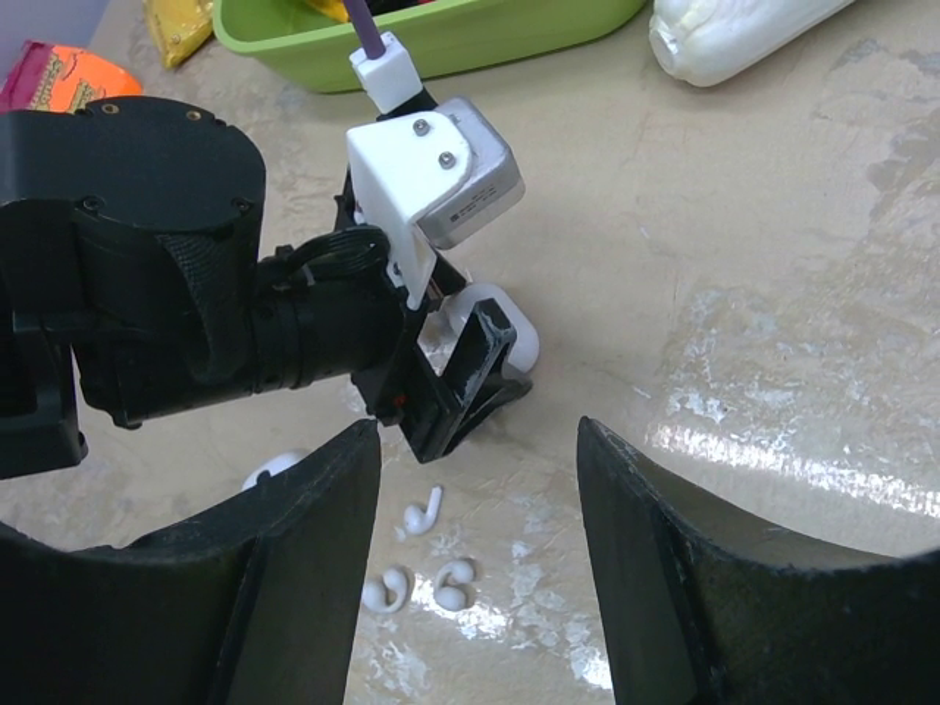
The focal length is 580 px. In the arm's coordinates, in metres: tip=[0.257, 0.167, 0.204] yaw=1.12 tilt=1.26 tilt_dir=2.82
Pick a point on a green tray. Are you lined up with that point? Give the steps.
Green tray: at (448, 35)
Where the gripper would land, going straight down: (610, 508)
Offset right in the image ≈ -0.071 m
Offset up in the image ≈ 0.303 m
Image right, in the arm's axes = (cos(yaw), sin(yaw)) = (cos(1.12), sin(1.12)) = (0.436, 0.900)
Image up, in the arm's axes = (-sin(yaw), cos(yaw)) = (-0.900, 0.436)
Move = offset right · image right + offset up · image up = -0.071 · (0.436, 0.900) + 0.303 · (-0.900, 0.436) = (-0.304, 0.068) m
Target = tip + move = (0.257, 0.167) + (-0.304, 0.068) = (-0.047, 0.235) m
Length of the move = √((-0.304)² + 0.068²) = 0.312 m
Lined up (within 0.02 m)? 0.312 ≥ 0.02, so no
